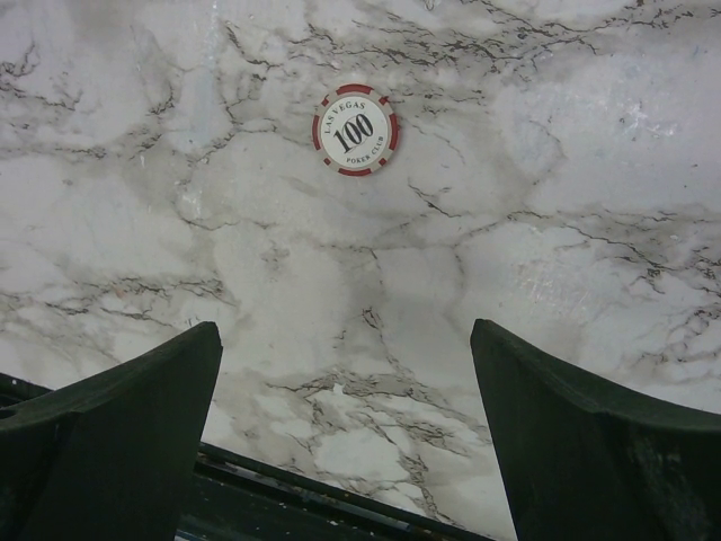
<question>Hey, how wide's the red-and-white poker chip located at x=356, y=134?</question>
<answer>3.9 cm</answer>
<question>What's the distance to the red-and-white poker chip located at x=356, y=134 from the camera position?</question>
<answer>20.5 cm</answer>
